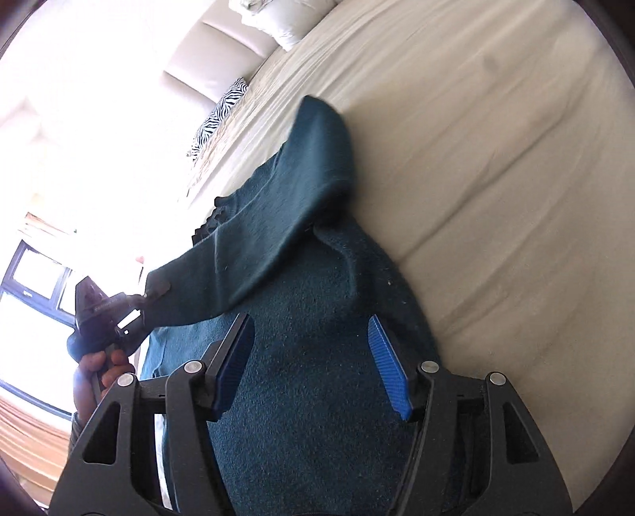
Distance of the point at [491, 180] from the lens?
~4.1in
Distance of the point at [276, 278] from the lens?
~8.2in
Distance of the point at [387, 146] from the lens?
~6.9in
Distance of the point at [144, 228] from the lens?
~78.8in
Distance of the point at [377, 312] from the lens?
~5.1in
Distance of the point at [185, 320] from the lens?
~10.4in
